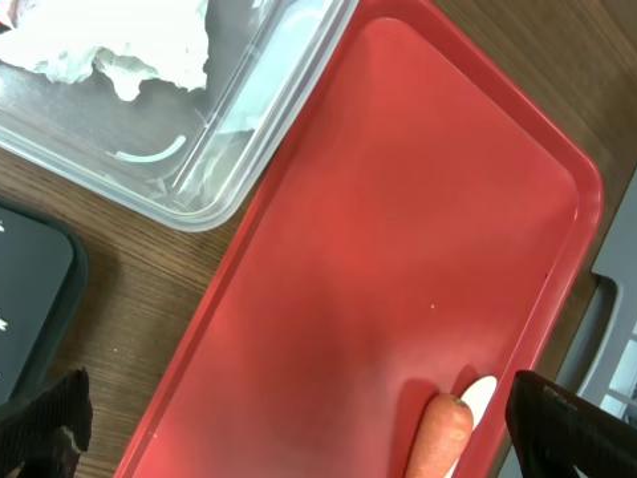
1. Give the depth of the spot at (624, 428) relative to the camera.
Estimated at 2.7 inches.
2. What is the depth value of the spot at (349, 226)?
About 12.0 inches.
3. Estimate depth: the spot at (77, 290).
I'd estimate 9.2 inches.
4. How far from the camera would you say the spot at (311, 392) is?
That's 12.1 inches.
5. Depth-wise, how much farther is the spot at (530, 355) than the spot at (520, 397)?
Something like 11.9 inches.
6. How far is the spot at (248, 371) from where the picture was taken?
Approximately 11.2 inches.
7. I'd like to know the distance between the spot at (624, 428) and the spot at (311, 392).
Somewhere around 10.1 inches.
